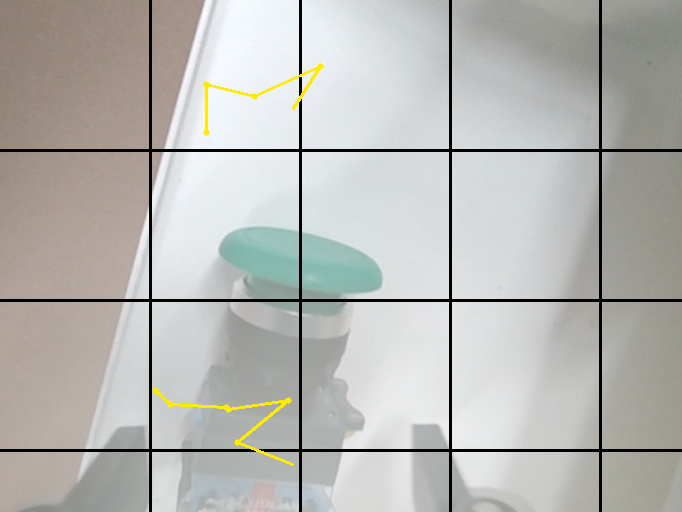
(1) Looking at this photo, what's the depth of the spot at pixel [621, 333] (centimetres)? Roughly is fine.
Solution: Roughly 18 cm from the viewpoint.
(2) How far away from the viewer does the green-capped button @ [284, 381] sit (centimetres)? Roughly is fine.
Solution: Maybe 14 cm.
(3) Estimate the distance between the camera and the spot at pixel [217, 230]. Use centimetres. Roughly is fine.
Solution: Roughly 15 cm from the viewpoint.
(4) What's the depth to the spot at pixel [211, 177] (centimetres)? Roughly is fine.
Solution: About 15 cm.
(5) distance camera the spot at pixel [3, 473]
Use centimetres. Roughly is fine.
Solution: That's 24 cm.
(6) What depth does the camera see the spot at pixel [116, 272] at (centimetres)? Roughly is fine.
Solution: Estimated at 23 cm.
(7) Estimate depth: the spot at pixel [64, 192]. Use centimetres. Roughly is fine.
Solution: 22 cm or so.
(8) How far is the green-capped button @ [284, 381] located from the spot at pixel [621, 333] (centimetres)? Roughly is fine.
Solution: I get 10 cm.
